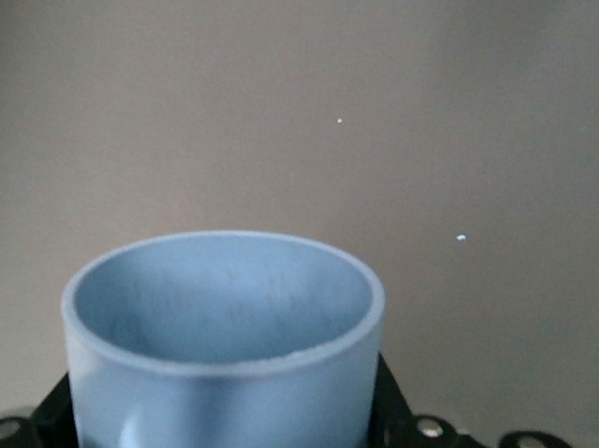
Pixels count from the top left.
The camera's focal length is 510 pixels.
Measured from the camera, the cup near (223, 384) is 8.6 centimeters away.
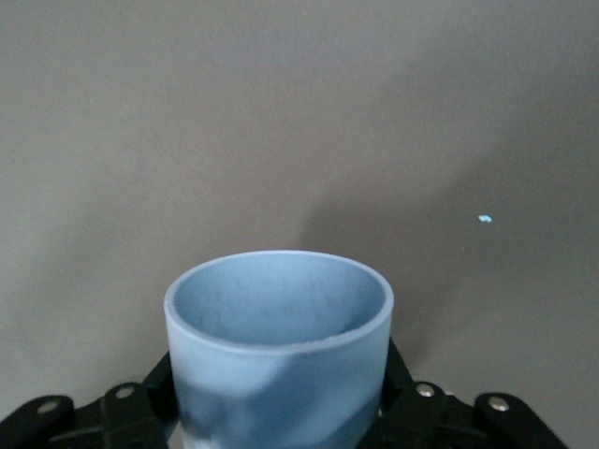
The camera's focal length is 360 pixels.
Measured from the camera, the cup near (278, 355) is 8.8 centimeters away.
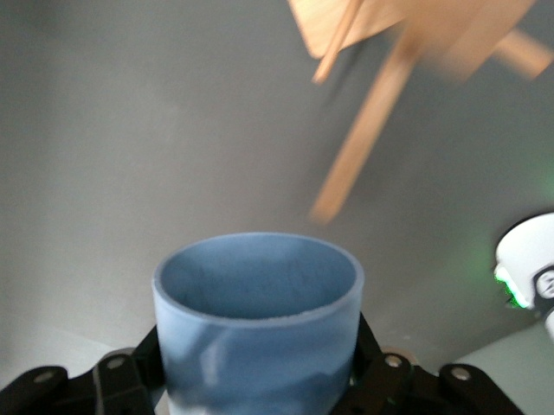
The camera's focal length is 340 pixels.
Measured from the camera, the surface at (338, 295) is 14.4 centimeters away.
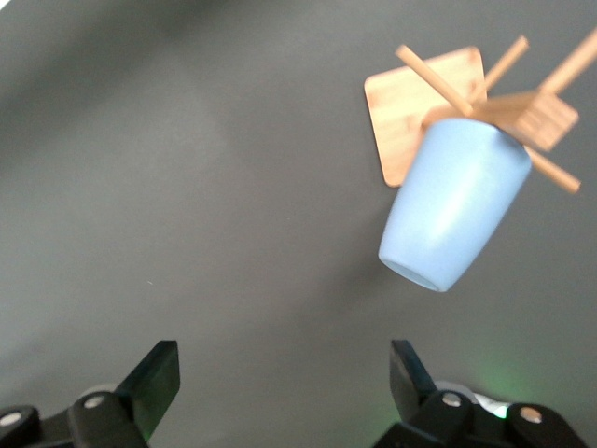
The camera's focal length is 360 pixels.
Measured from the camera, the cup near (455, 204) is 22.6 centimeters away.
